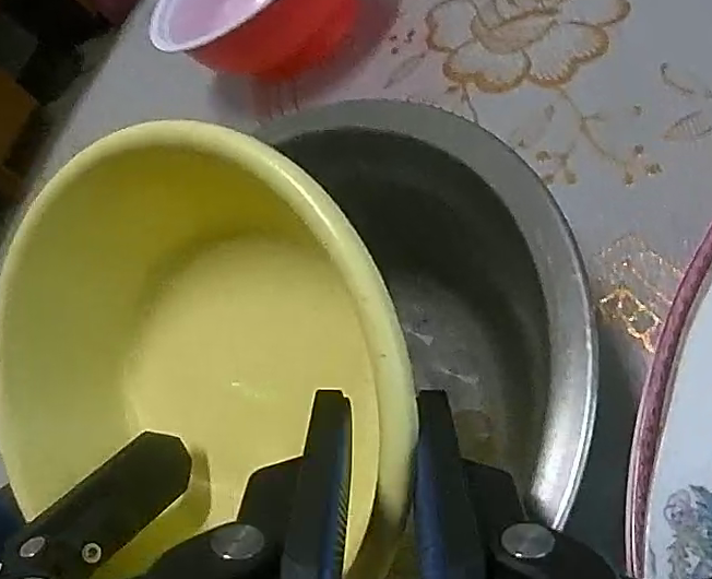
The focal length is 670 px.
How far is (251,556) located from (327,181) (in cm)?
13.9

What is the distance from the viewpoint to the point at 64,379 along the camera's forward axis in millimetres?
166

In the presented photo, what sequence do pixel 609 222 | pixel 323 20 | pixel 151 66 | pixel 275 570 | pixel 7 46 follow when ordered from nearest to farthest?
pixel 275 570 < pixel 609 222 < pixel 323 20 < pixel 151 66 < pixel 7 46

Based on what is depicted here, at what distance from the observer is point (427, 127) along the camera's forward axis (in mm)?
171

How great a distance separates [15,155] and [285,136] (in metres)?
2.769

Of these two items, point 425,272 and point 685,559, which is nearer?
point 685,559

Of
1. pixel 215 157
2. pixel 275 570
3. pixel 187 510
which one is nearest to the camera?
pixel 275 570

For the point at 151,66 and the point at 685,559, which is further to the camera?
the point at 151,66

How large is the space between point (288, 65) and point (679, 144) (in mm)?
184

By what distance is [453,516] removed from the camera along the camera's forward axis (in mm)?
88

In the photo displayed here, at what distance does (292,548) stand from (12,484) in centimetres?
10.6

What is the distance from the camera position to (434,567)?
0.080 metres

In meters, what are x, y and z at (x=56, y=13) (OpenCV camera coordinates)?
(-1.389, -1.232, 2.670)

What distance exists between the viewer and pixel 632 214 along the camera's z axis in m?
0.185

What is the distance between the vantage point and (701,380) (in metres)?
0.117

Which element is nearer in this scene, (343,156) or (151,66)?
(343,156)

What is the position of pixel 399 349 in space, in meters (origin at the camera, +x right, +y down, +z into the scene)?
(0.007, 0.010, 0.108)

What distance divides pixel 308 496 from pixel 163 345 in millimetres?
92

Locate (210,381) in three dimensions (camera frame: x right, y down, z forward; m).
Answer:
(-0.036, 0.023, 0.164)

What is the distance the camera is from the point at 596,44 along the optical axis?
0.724 ft

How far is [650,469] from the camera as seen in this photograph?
4.97 inches

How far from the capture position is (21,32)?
2696mm

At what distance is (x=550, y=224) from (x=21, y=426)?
0.138 meters
